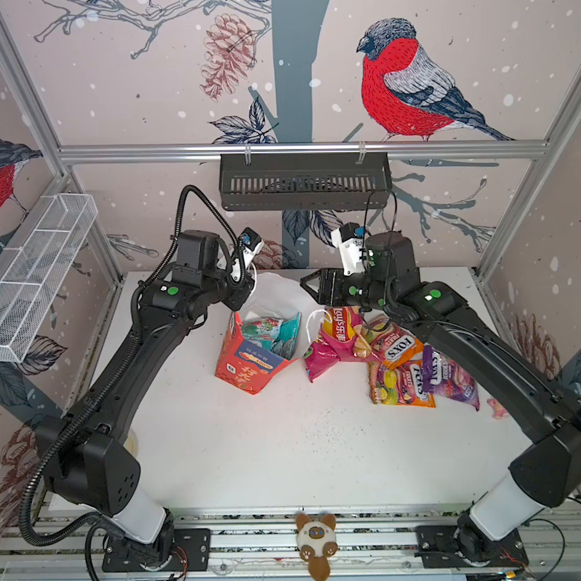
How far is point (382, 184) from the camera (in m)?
0.935
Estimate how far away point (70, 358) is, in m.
1.031
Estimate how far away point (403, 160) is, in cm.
100.1
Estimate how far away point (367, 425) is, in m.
0.916
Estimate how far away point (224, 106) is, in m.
0.884
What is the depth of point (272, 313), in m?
1.033
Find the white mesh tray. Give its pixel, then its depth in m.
(7, 321), 0.726 m
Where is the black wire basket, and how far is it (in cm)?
(245, 185), 95.1 cm
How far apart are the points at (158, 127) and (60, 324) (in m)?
0.551
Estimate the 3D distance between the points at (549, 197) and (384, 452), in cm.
79.8
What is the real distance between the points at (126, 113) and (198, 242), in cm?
53.3
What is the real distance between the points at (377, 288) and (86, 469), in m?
0.469
